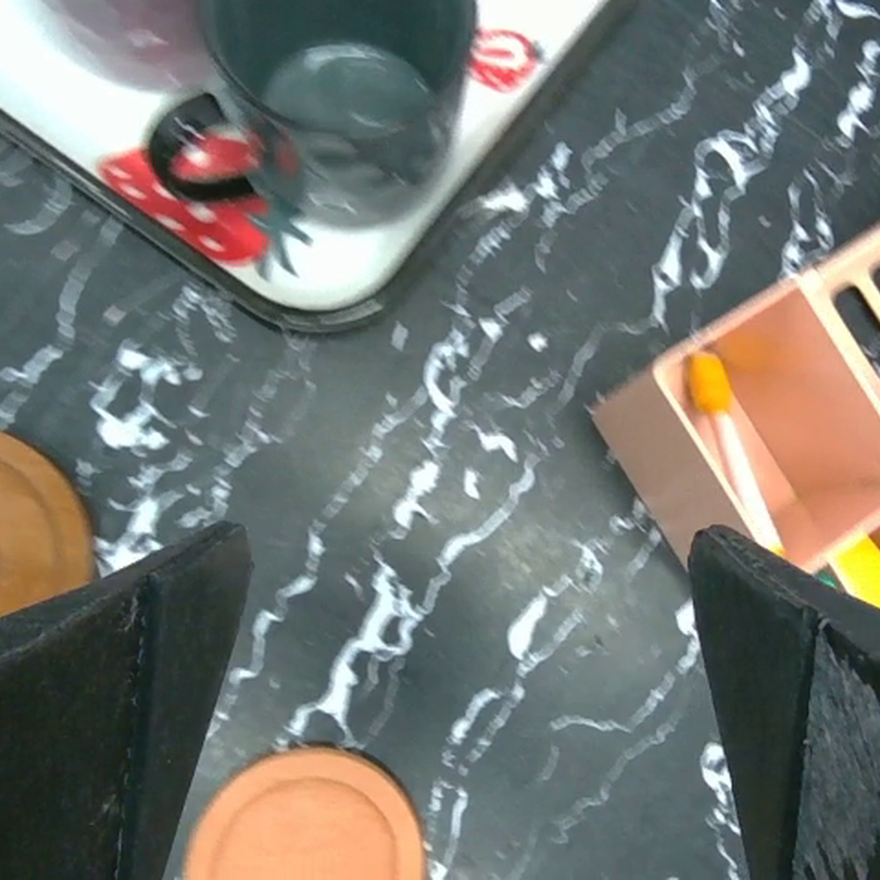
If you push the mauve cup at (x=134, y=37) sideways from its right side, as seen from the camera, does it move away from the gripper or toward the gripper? Away from the gripper
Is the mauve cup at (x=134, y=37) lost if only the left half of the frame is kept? No
